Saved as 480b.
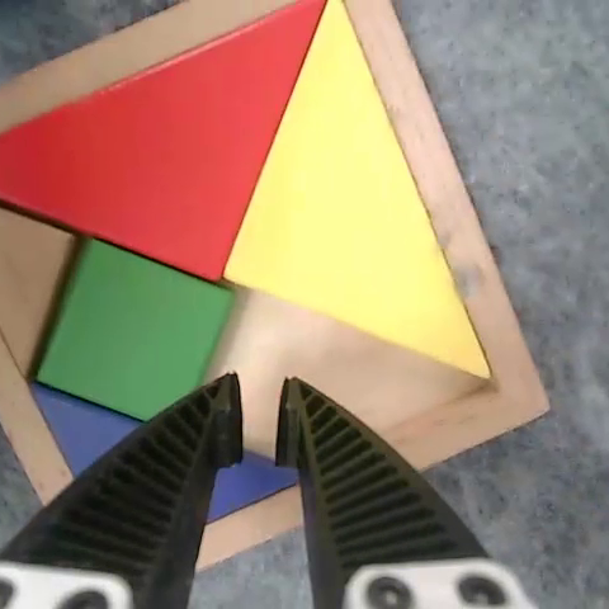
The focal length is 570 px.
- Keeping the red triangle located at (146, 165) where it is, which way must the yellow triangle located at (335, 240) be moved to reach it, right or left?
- left
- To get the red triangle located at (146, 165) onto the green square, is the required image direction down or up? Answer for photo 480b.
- down
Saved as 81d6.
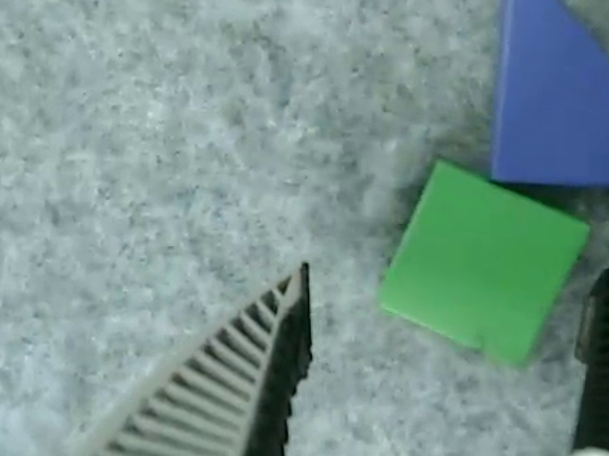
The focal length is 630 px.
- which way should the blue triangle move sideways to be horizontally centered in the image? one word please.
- left
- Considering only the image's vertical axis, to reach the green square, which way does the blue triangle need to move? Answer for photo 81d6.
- down
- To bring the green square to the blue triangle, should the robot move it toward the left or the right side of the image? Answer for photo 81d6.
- right
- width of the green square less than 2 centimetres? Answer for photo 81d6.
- no
